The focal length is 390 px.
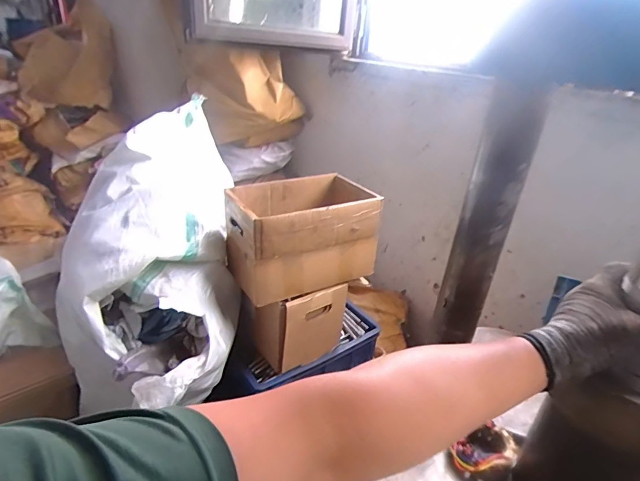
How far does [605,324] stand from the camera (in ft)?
1.229

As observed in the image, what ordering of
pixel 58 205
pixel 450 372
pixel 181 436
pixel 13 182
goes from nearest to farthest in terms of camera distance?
pixel 181 436
pixel 450 372
pixel 13 182
pixel 58 205

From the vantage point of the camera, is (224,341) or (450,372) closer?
(450,372)

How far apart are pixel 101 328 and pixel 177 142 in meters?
0.562

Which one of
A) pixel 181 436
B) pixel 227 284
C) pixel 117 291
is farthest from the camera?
pixel 227 284

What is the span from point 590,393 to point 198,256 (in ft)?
2.185

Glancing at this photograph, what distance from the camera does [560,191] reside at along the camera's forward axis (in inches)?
37.86

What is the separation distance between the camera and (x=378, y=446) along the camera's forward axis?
29.2cm

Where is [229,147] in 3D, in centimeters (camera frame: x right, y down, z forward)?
(-35.4, -36.3, 151.0)

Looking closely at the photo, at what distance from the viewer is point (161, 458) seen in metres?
0.230

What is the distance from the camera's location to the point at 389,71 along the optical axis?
140.2 centimetres

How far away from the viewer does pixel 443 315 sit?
22.12 inches

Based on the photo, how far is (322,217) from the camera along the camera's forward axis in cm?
78.2

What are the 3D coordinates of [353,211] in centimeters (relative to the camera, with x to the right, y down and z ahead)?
(7.2, -6.1, 82.1)

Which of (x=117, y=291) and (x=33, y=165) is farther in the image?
(x=33, y=165)

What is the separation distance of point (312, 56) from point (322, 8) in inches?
48.46

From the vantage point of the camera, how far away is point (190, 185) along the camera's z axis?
116.4 cm

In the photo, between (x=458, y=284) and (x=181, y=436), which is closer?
(x=181, y=436)

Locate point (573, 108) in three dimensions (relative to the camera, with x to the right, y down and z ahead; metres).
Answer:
(0.568, -0.296, 0.869)

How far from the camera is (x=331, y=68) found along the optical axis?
1.439 metres

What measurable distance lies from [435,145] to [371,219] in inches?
21.24

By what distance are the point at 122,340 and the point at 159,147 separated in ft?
1.753

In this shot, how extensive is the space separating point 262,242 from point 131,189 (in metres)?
0.371
